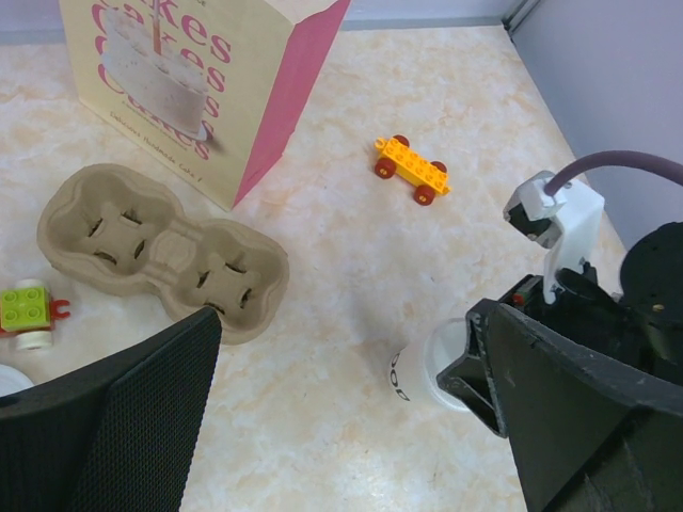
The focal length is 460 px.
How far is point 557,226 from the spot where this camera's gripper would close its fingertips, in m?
0.184

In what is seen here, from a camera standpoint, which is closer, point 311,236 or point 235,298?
point 235,298

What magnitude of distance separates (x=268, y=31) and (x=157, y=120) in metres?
0.209

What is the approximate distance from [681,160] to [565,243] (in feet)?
1.921

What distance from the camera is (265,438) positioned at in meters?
0.463

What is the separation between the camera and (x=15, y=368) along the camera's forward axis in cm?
41.5

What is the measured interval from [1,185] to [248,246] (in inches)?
10.14

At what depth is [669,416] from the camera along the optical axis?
0.062 m

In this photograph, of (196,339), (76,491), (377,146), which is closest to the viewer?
(76,491)

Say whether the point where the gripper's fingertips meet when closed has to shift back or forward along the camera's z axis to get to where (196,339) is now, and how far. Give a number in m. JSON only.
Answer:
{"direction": "back", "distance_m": 0.021}

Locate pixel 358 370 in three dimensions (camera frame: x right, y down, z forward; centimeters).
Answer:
(1.9, 12.9, 52.0)

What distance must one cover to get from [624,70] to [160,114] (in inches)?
28.20

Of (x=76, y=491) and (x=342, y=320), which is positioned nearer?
(x=76, y=491)

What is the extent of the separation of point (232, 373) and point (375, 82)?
461 mm

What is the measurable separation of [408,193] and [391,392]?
10.43 inches

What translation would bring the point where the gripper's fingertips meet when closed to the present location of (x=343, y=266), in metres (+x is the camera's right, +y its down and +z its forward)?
(-0.002, -0.007, 0.409)

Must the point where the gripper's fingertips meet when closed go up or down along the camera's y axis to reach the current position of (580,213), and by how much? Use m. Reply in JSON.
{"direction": "up", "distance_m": 0.045}

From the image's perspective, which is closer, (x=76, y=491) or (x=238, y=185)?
(x=76, y=491)

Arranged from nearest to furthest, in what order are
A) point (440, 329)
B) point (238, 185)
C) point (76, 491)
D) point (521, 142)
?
point (76, 491)
point (440, 329)
point (238, 185)
point (521, 142)

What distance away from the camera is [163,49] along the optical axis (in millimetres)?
385

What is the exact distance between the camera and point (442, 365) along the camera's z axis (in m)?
0.418

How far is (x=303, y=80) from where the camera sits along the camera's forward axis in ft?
1.355

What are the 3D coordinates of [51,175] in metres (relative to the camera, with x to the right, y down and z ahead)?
(-0.301, -0.084, 0.483)

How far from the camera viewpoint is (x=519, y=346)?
118 millimetres

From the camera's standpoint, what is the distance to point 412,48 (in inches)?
28.93

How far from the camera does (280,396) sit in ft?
1.583

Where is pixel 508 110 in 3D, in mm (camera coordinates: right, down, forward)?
(280, -244, 763)
